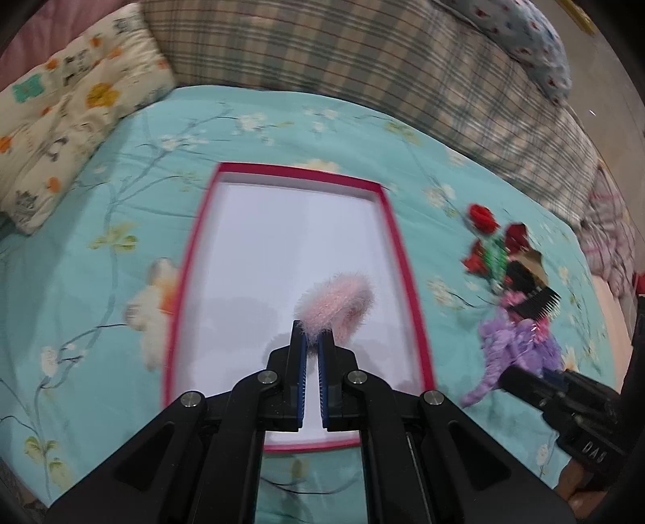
**Question:** How far is the red-rimmed tray at (397, 258) from me, looking through this camera in inches?
**Answer:** Maybe 10.3 inches.

**Question:** what depth is the surface at (352, 236) at
In inches, please.
**Answer:** The depth is 11.3 inches.

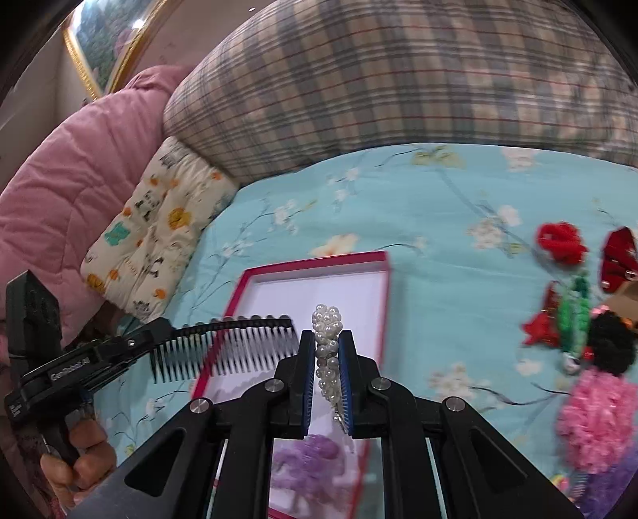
**Question:** How far is the cartoon cushion at (159, 228) from me, looking through this camera in inches?
**Answer:** Maybe 20.0 inches.

**Question:** what depth is the plaid pillow at (398, 92) at
In inches, please.
**Answer:** The depth is 11.2 inches.

